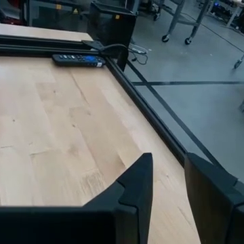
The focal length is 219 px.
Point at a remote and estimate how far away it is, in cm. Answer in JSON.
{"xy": [76, 60], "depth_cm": 57.0}
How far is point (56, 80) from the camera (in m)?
0.51
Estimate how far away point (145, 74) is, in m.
2.61
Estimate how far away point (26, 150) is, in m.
0.35
